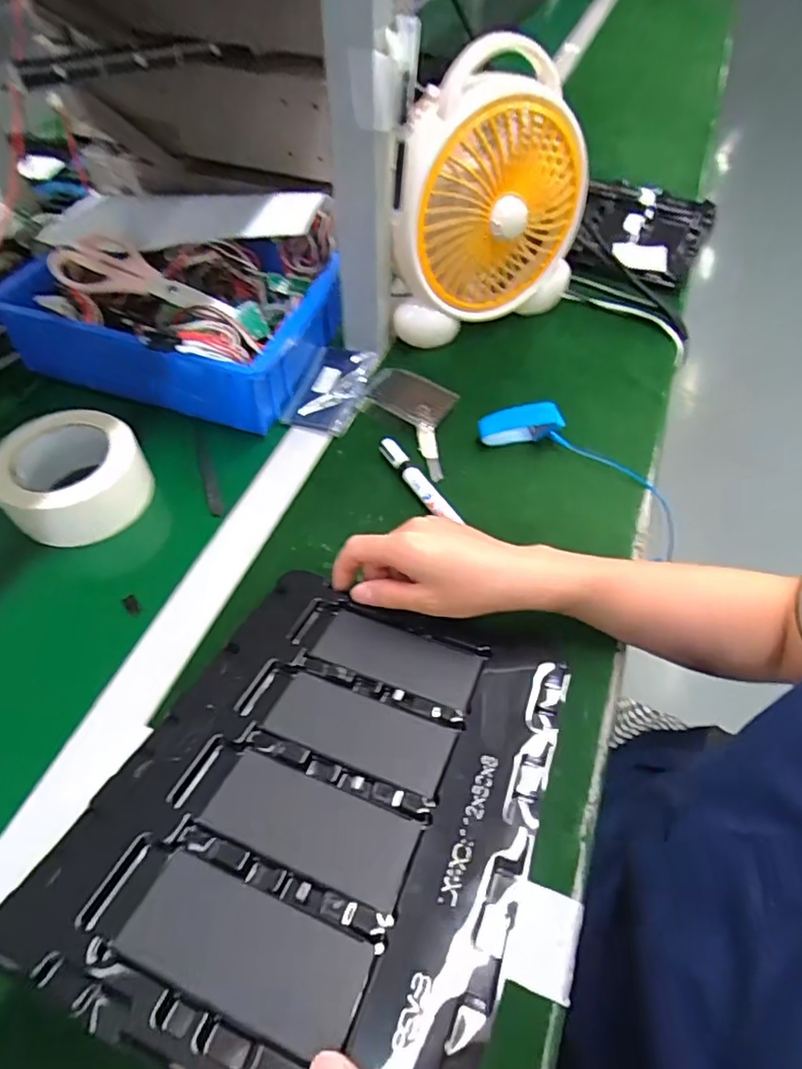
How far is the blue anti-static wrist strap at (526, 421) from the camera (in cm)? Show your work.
Edges: (477, 433), (564, 418)
Actual size: about 8.2 cm
Size in the image = sqrt((564 - 477)^2 + (433 - 418)^2) = 88 px
Focal length: about 600 px
Depth = focal length * actual size / size in the image = 600 * 8.2 / 88 = 55.9 cm
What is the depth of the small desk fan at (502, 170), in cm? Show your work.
Edges: (490, 32), (449, 342)
Actual size: about 31.6 cm
Size in the image = sqrt((490 - 449)^2 + (342 - 32)^2) = 313 px
Depth = focal length * actual size / size in the image = 600 * 31.6 / 313 = 60.6 cm
